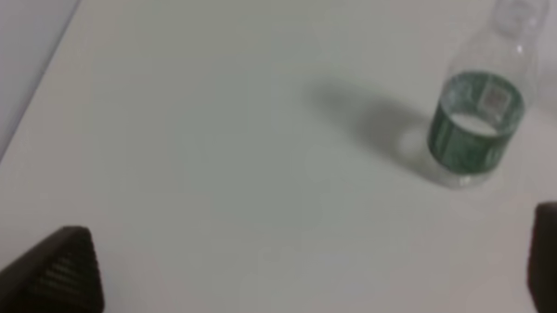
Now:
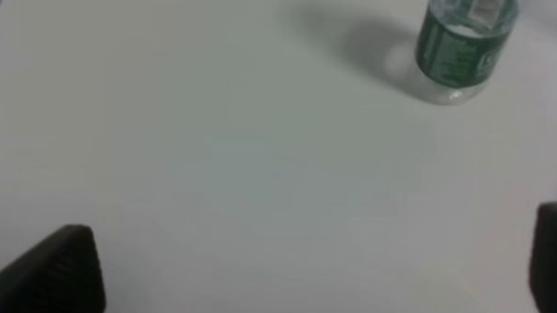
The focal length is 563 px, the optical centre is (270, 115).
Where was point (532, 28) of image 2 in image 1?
[539, 116]
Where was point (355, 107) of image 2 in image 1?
[368, 189]
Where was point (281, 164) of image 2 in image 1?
[297, 245]
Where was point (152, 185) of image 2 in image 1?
[175, 261]
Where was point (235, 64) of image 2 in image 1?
[256, 142]
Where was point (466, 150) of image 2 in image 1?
[474, 238]
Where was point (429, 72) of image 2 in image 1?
[440, 159]
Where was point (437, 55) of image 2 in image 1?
[448, 145]
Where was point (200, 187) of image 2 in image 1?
[220, 264]
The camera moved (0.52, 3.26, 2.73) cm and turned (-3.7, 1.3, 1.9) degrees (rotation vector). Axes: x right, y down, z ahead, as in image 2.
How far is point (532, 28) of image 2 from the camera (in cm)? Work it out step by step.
Match in image 1: (539, 116)
Lens distortion: small
Without the rotation = (539, 116) rotated by (3.7, -1.3, -1.9) degrees = (523, 71)
Disparity in y = 71 − 28 = 43 px
Pixels from centre = 71 − 115 = -44 px
Depth = (focal length × move down − pixels from centre × move ahead) ÷ disparity = (563 × 3.26 − (-44) × 2.73) ÷ 43 = (1835.38 − (-120.12)) ÷ 43 = 1955.5 ÷ 43 = 45.5 cm
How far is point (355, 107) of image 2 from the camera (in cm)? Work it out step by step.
Match in image 1: (368, 189)
Lens distortion: small
Without the rotation = (368, 189) rotated by (3.7, -1.3, -1.9) degrees = (356, 149)
Disparity in y = 149 − 107 = 42 px
Pixels from centre = 149 − 115 = 34 px
Depth = (focal length × move down − pixels from centre × move ahead) ÷ disparity = (563 × 3.26 − 34 × 2.73) ÷ 42 = (1835.38 − 92.82) ÷ 42 = 1742.56 ÷ 42 = 41.5 cm
